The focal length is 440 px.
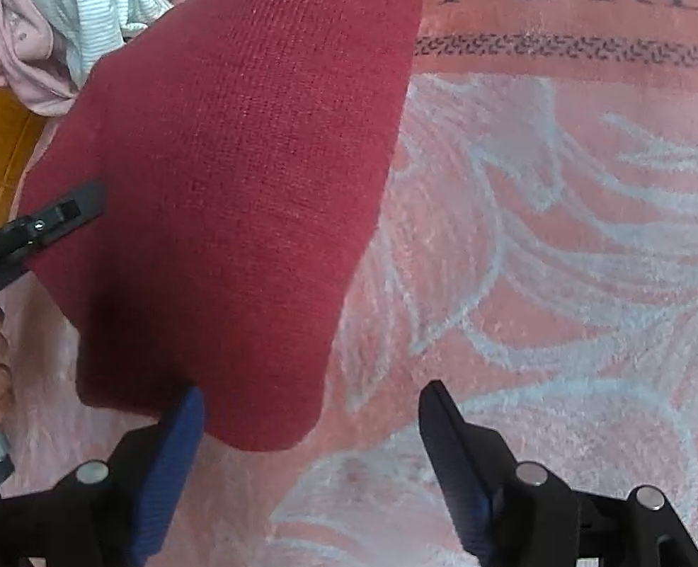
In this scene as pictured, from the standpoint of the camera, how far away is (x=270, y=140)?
15.2 cm

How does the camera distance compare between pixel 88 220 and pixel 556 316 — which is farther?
pixel 88 220

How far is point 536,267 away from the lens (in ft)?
0.495

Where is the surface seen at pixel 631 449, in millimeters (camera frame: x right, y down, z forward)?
(94, 53, 114)

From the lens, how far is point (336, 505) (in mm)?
169

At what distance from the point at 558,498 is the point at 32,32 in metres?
0.675

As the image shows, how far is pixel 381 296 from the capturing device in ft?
0.610

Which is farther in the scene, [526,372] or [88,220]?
[88,220]

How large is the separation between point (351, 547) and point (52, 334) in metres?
0.383

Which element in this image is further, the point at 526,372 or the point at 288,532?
the point at 288,532

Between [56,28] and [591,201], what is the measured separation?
24.01 inches

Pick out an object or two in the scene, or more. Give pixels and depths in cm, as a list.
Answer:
- pink blanket (628, 315): 12.6 cm

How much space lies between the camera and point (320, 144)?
0.509 ft

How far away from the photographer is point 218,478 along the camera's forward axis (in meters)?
0.208

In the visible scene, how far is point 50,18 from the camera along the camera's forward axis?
383 mm

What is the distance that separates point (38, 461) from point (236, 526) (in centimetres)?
31.7

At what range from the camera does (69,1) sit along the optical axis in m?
0.335

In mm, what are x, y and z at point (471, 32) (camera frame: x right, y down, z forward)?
(65, -126, 189)
